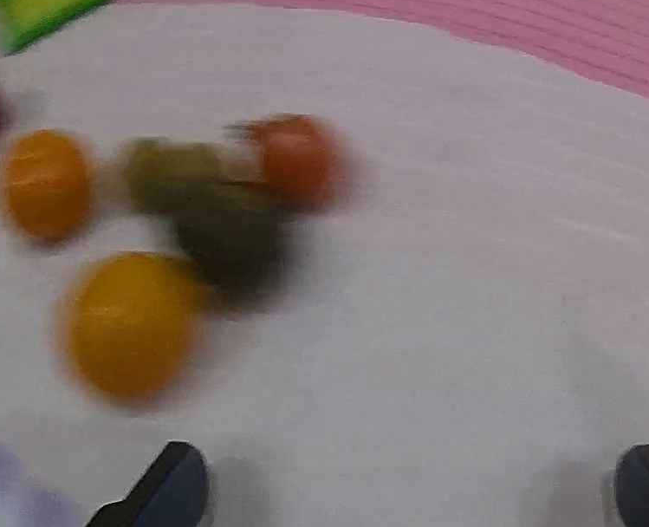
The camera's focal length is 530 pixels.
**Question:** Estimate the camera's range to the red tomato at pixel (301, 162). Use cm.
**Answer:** about 16 centimeters

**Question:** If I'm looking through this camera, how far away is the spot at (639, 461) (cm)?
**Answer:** about 9 centimeters

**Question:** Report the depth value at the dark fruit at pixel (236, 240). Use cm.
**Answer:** about 14 centimeters

